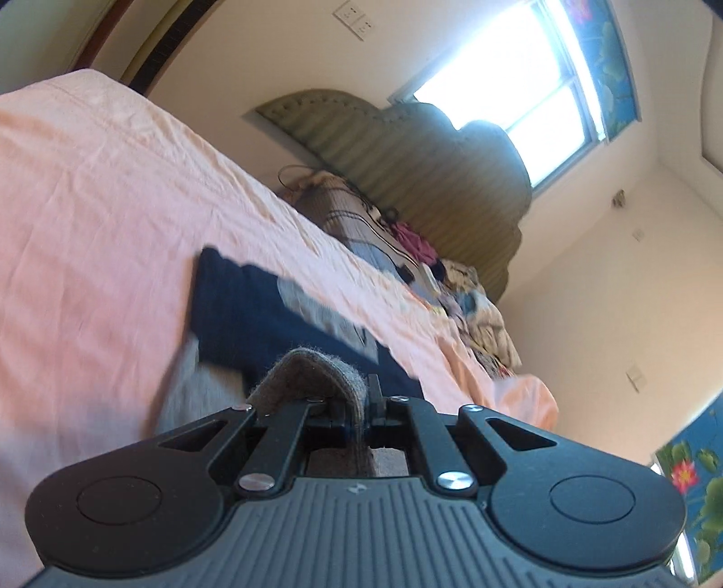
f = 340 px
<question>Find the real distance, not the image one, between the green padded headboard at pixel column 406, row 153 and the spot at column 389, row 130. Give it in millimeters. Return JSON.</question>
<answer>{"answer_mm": 141}</answer>
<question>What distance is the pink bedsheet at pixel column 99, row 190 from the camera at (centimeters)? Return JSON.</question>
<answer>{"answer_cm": 26.4}</answer>
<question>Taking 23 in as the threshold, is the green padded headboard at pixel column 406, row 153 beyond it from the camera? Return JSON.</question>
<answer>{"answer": true}</answer>
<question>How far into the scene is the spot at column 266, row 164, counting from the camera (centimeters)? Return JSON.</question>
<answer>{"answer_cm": 126.5}</answer>
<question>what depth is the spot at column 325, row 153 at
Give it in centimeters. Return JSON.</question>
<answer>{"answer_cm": 128.5}</answer>
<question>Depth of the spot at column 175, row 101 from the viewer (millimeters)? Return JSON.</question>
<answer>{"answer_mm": 956}</answer>
